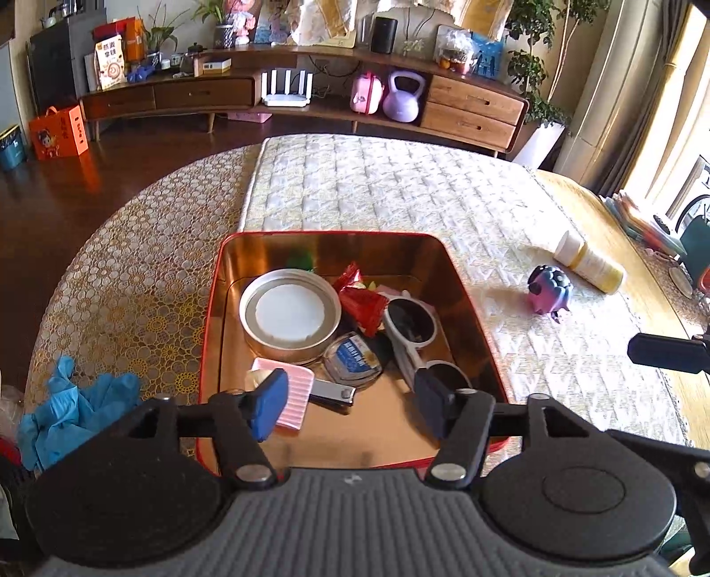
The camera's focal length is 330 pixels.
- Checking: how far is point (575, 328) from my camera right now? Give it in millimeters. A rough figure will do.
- 313mm
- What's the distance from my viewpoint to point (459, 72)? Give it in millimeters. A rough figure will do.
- 1341mm
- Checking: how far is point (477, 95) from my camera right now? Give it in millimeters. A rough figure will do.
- 1307mm
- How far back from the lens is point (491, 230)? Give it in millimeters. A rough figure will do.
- 406mm
